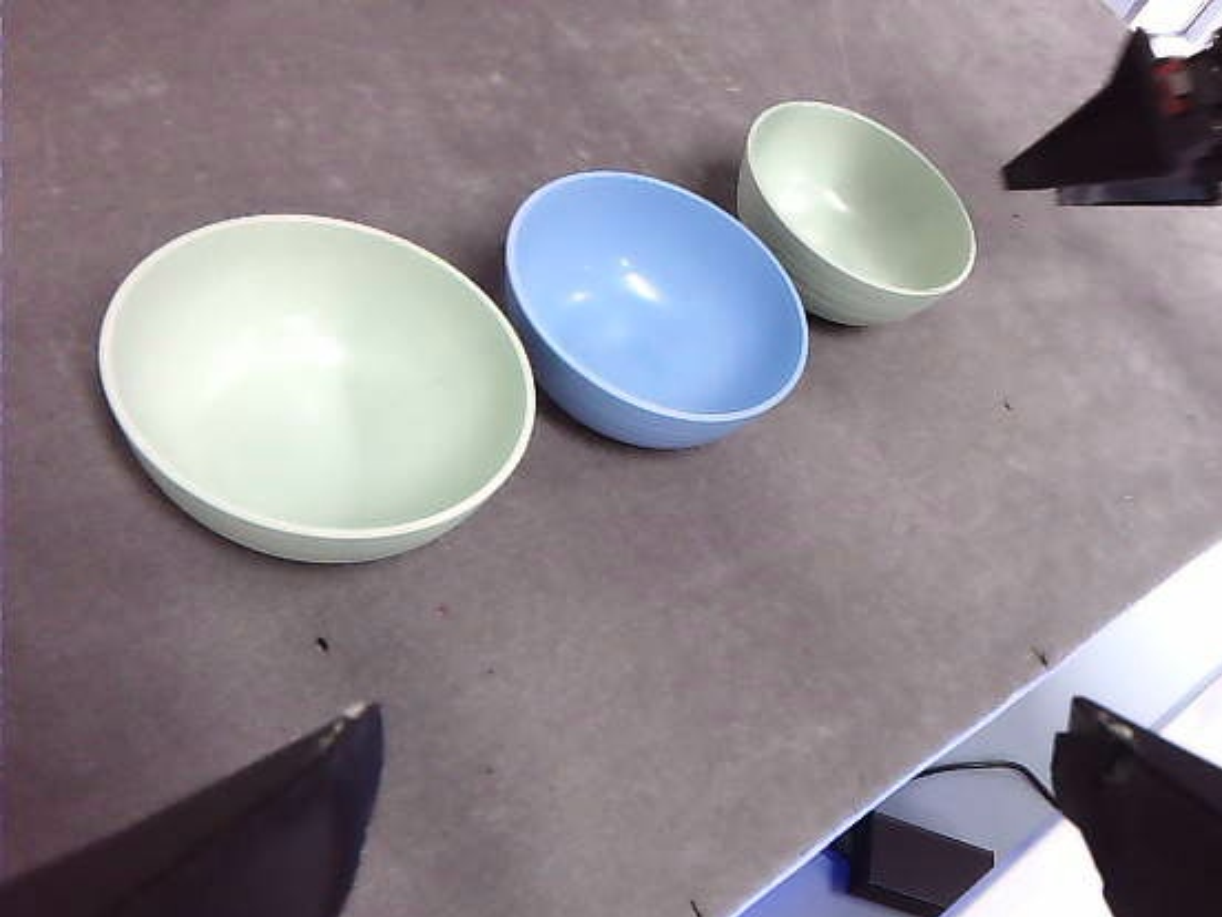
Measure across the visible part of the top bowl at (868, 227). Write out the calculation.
Actual size ≈ 13.8 cm
Opposite edges: (777, 108), (922, 306)
Size in pixels = √((922 − 777)² + (306 − 108)²) = 245 px
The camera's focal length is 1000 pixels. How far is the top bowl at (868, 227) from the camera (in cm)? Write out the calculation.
Depth = focal length × actual size ÷ size in pixels = 1000 × 13.8 ÷ 245 = 56.3 cm
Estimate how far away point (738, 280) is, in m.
0.476
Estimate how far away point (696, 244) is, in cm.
47.7
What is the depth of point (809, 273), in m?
0.509
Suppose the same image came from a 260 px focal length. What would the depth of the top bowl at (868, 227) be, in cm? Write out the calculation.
Depth = focal length × actual size ÷ size in pixels = 260 × 13.8 ÷ 245 = 14.6 cm
